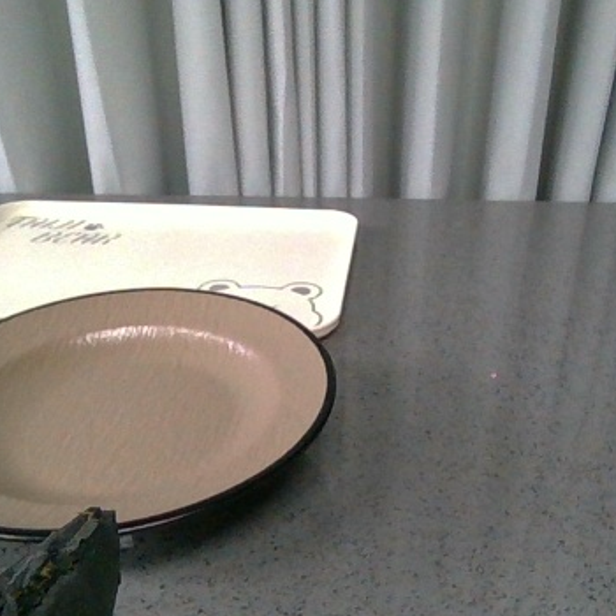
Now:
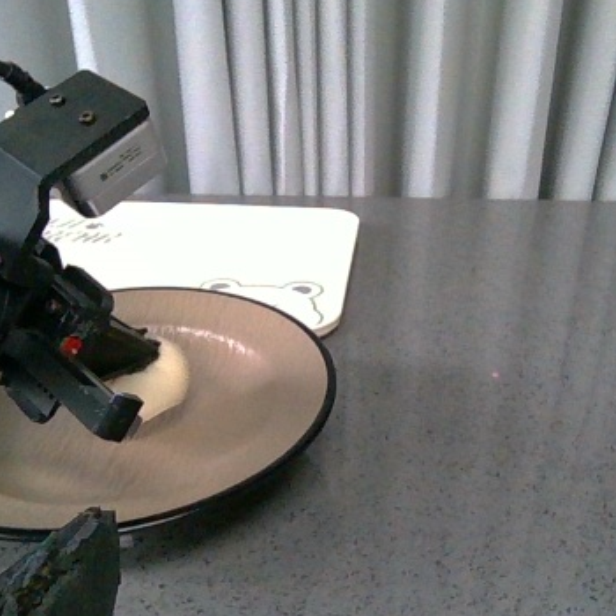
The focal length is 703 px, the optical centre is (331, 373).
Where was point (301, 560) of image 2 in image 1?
[301, 560]
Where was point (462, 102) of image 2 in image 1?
[460, 104]
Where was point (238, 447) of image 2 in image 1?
[238, 448]
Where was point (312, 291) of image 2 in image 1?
[311, 292]
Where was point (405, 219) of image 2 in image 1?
[403, 220]
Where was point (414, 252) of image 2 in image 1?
[412, 253]
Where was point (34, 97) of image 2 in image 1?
moved
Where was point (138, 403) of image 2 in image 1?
moved
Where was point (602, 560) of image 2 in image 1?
[601, 560]
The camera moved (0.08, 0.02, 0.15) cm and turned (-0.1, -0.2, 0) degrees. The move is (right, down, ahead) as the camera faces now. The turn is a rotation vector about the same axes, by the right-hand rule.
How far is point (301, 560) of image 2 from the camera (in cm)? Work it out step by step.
Match in image 1: (301, 560)
Lens distortion: small
Without the rotation = (301, 560) rotated by (0.1, 0.2, 0) degrees = (303, 559)
Shift in x = 303 − 301 = 2 px, too small to triangulate
Depth ≈ 31.2 cm
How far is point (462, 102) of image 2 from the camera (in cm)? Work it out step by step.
Match in image 1: (460, 104)
Lens distortion: small
Without the rotation = (460, 104) rotated by (0.1, 0.2, 0) degrees = (463, 102)
Shift in x = 463 − 462 = 1 px, too small to triangulate
Depth ≈ 75.3 cm
